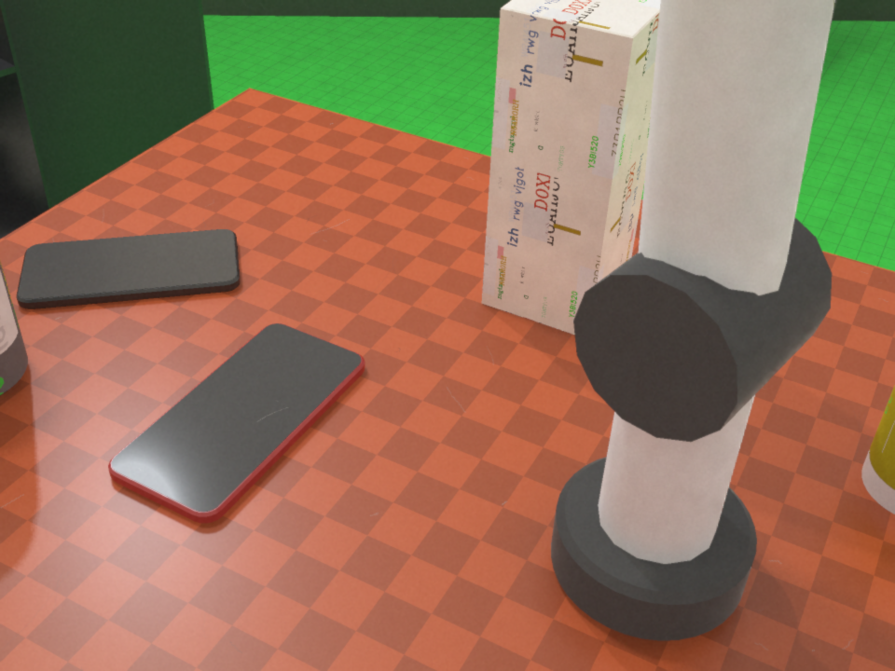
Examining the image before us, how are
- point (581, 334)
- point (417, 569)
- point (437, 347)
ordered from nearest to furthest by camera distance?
point (581, 334) < point (417, 569) < point (437, 347)

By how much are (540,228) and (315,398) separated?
0.564 ft

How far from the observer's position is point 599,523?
1.646 feet

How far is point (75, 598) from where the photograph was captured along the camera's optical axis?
50.0 cm

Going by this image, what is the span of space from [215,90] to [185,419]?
8.602 ft

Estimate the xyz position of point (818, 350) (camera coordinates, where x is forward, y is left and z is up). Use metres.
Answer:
(0.668, -0.238, -0.010)

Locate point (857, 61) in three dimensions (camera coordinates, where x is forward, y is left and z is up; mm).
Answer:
(3350, -1320, 881)

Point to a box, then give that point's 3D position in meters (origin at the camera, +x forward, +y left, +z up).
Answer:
[566, 150], at (0.600, -0.069, 0.107)

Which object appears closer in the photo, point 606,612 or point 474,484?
point 606,612

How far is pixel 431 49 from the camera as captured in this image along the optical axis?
3.320m

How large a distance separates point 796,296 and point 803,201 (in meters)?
2.388

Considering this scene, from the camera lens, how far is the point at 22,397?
2.002ft

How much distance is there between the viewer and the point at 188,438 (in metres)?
0.576

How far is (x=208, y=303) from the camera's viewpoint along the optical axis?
688mm

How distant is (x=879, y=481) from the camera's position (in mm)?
560

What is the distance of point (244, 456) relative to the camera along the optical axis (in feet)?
1.860

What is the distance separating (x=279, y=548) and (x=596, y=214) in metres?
0.264

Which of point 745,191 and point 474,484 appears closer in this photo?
point 745,191
